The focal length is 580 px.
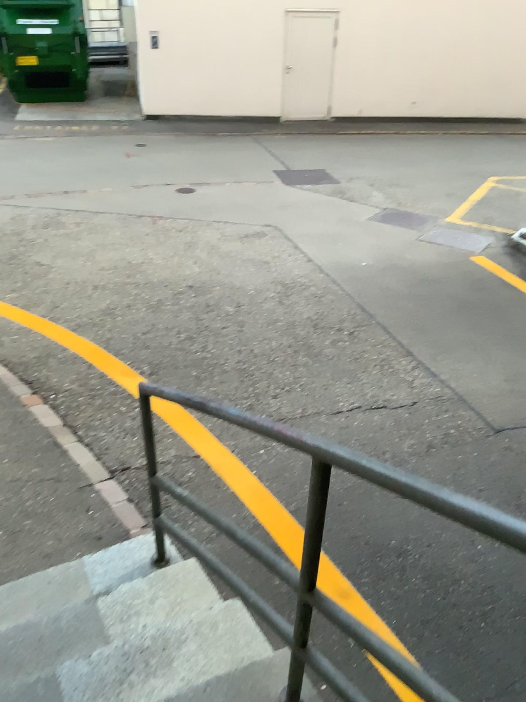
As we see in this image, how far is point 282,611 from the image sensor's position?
2.37 m

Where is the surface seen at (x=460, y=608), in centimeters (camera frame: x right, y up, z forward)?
(85, -114, 251)

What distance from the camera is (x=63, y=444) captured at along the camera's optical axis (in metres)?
3.37

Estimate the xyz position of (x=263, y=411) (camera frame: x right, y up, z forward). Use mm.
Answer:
(7, -434, 3725)

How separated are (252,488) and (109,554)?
3.33 feet

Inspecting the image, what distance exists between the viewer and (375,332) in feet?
15.1

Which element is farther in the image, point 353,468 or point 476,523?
point 353,468

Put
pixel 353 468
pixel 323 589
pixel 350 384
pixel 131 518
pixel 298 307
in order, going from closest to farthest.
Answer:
pixel 353 468
pixel 323 589
pixel 131 518
pixel 350 384
pixel 298 307

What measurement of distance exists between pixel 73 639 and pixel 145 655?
0.33 meters

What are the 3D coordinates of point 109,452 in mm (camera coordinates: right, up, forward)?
(-881, -630, 3367)

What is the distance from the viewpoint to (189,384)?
4023 millimetres

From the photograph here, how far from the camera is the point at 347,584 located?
2.61 meters

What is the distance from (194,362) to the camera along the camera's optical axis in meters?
4.21

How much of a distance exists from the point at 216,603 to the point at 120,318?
2.92 meters

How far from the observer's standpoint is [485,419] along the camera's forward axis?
3.63 meters

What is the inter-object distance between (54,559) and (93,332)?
2228 millimetres

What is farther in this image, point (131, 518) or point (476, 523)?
point (131, 518)

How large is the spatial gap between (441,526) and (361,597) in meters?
0.60

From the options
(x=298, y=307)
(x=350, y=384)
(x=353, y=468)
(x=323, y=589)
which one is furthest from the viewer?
(x=298, y=307)

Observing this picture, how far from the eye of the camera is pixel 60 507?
2.94 m

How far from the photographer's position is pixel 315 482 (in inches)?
49.7

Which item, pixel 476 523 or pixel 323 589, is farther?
pixel 323 589

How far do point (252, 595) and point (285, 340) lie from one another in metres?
2.85
